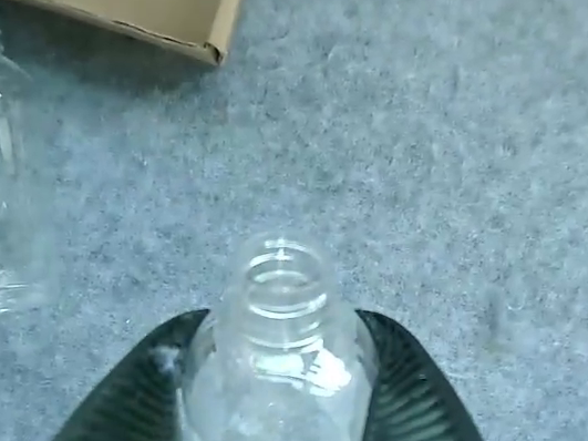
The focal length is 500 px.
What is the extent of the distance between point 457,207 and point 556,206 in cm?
4.8

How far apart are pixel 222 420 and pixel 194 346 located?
1.7cm

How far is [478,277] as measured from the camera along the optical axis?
0.238 m

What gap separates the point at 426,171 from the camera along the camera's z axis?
22.7 centimetres

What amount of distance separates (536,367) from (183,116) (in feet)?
0.686

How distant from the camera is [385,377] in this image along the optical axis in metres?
0.098

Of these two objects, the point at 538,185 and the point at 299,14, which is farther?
the point at 538,185

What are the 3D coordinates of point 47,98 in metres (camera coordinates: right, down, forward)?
(-0.101, -0.050, 0.207)

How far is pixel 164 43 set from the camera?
0.595 feet

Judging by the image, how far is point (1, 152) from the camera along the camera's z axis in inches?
8.24

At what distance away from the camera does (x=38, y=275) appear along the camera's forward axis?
21.9 centimetres

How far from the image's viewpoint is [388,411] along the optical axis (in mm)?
89

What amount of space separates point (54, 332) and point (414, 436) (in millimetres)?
190

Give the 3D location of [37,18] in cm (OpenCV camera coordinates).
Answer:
(-10.2, -8.0, 20.2)

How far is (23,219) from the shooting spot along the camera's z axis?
215mm

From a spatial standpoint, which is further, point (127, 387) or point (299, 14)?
point (299, 14)

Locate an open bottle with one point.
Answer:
(282,408)

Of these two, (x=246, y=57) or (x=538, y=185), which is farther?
(x=538, y=185)
